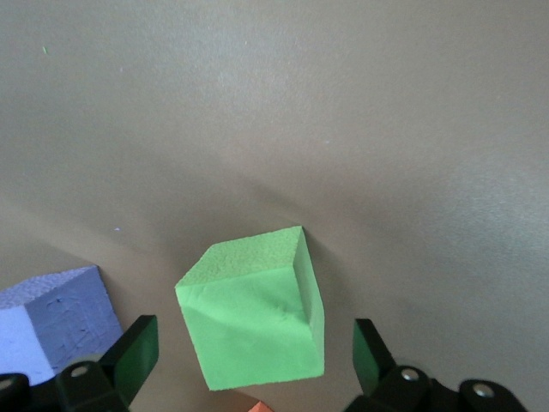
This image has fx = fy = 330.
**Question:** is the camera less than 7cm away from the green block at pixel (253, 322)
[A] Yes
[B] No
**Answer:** B

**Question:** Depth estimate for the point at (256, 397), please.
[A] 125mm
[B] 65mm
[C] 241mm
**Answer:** C

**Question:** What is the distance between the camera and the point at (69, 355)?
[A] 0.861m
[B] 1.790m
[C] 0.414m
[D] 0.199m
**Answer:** D

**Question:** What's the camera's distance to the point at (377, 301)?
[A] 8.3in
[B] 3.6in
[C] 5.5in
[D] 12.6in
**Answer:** A

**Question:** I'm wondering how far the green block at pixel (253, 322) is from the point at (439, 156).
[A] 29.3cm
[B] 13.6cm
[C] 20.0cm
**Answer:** B

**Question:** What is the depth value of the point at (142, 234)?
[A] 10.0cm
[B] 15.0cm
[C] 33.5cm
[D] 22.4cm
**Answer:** D

